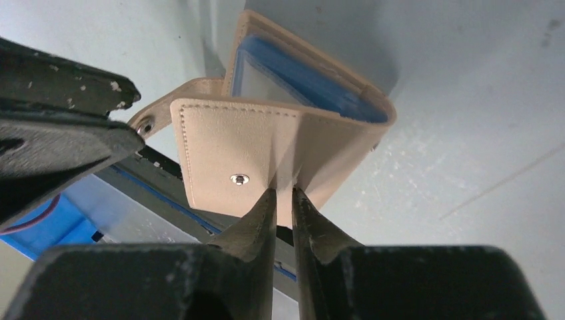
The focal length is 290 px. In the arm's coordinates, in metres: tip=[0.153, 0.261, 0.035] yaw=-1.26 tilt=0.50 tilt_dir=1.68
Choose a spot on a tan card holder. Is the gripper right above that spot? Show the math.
Tan card holder: pixel (258, 143)
Where the gripper would land: (304, 164)
Gap right in the image ≈ -0.008 m
Gap up in the image ≈ 0.038 m
Image right, in the arm's axes = (cos(yaw), sin(yaw)) = (cos(-1.26), sin(-1.26)) = (0.306, -0.952)
Image up, in the arm's axes = (-sin(yaw), cos(yaw)) = (0.952, 0.306)
Move = gap right · image right + gap up · image up = -0.008 · (0.306, -0.952) + 0.038 · (0.952, 0.306) = (0.034, 0.019) m
Target = tip + move = (0.153, 0.261) + (0.034, 0.019) = (0.187, 0.280) m
Distance to move = √(0.034² + 0.019²) = 0.039 m
Lined up (within 0.02 m)? 0.039 ≥ 0.02, so no
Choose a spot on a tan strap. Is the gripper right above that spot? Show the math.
Tan strap: pixel (150, 120)
Where the gripper would land: (304, 164)
Gap right in the image ≈ -0.062 m
Gap up in the image ≈ 0.037 m
Image right, in the arm's axes = (cos(yaw), sin(yaw)) = (cos(-1.26), sin(-1.26)) = (0.306, -0.952)
Image up, in the arm's axes = (-sin(yaw), cos(yaw)) = (0.952, 0.306)
Move = gap right · image right + gap up · image up = -0.062 · (0.306, -0.952) + 0.037 · (0.952, 0.306) = (0.016, 0.070) m
Target = tip + move = (0.153, 0.261) + (0.016, 0.070) = (0.169, 0.331) m
Distance to move = √(0.016² + 0.070²) = 0.072 m
Lined up (within 0.02 m)? 0.072 ≥ 0.02, so no
